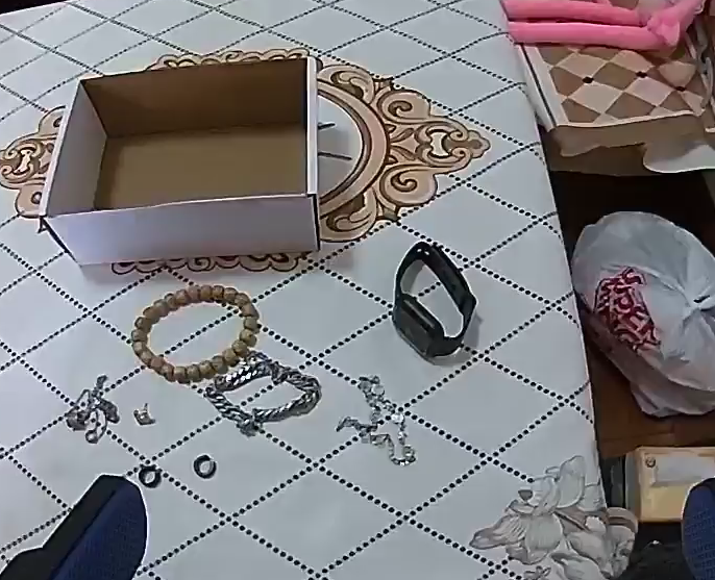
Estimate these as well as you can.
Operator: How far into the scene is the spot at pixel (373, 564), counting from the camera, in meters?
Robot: Depth: 0.356 meters.
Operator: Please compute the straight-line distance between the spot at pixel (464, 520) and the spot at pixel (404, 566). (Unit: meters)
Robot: I get 0.046 meters.
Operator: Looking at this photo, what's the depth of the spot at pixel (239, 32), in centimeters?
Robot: The camera is 54.2 centimeters from the spot at pixel (239, 32).
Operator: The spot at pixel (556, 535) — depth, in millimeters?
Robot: It's roughly 360 millimeters from the lens.
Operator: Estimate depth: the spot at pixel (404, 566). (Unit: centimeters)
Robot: It's about 35.5 centimeters away.
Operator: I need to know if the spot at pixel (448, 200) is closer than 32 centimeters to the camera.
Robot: nope
